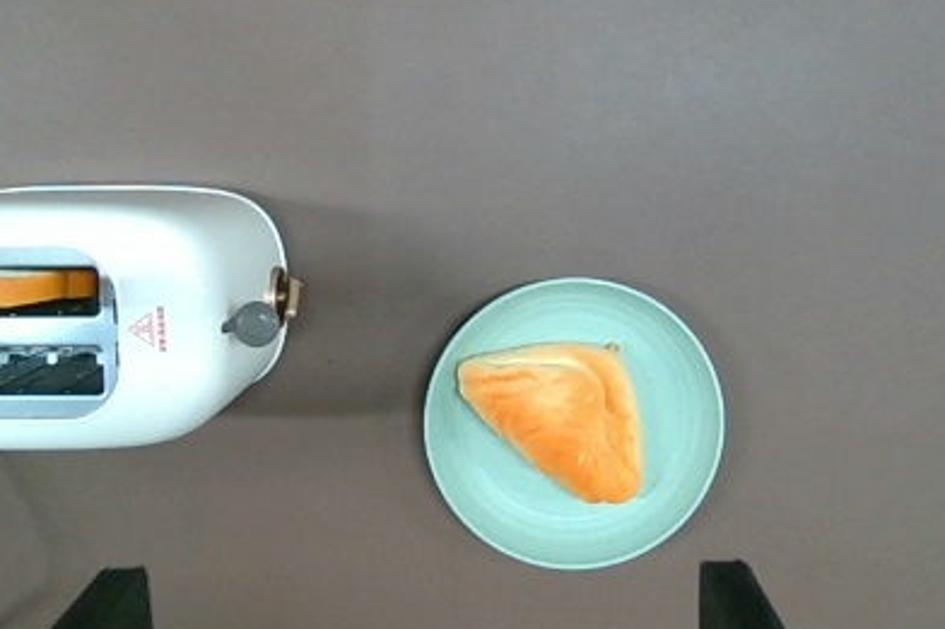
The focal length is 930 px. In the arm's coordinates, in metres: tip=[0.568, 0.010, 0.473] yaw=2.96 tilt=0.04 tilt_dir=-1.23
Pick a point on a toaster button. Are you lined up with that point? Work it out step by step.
Toaster button: at (259, 328)
Going straight down, the gripper lands at: (497, 252)
Error right in the image: about -0.125 m
Error up in the image: about -0.024 m
Image right, in the arm's axes = (cos(yaw), sin(yaw)) = (cos(2.96), sin(2.96)) = (-0.984, 0.181)
Image up, in the arm's axes = (-sin(yaw), cos(yaw)) = (-0.181, -0.984)
Move = error right * image right + error up * image up = -0.125 * (-0.984, 0.181) + (-0.024) * (-0.181, -0.984) = (0.127, 0.001) m
Target = tip + move = (0.568, 0.010) + (0.127, 0.001) = (0.695, 0.011) m
Length of the move = sqrt(0.127^2 + 0.001^2) = 0.127 m
Lined up (within 0.02 m)? 0.127 >= 0.02, so no
